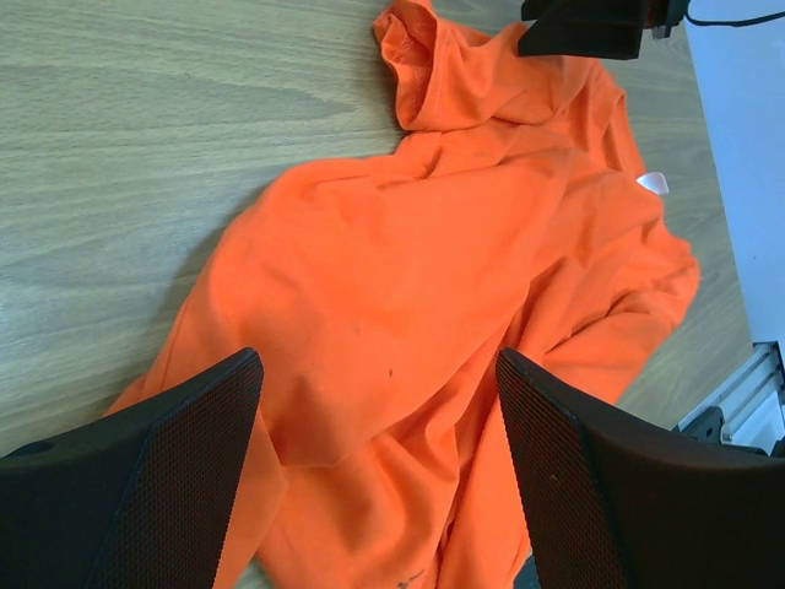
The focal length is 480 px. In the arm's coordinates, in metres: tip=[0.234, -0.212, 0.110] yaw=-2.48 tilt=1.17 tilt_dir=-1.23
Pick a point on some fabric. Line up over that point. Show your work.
Fabric: pixel (377, 279)
Where the gripper would land: (282, 363)
Offset right in the image ≈ 0.052 m
Offset up in the image ≈ 0.044 m
Image right, in the arm's axes = (cos(yaw), sin(yaw)) = (cos(-2.48), sin(-2.48)) = (-0.789, -0.614)
Image up, in the arm's axes = (-sin(yaw), cos(yaw)) = (0.614, -0.789)
Move = offset right × image right + offset up × image up = 0.052 × (-0.789, -0.614) + 0.044 × (0.614, -0.789) = (-0.014, -0.067) m
Target = tip + move = (0.234, -0.212) + (-0.014, -0.067) = (0.220, -0.279) m
Distance to move = √((-0.014)² + (-0.067)²) = 0.068 m
Already lined up (within 0.02 m)? 0.068 ≥ 0.02, so no
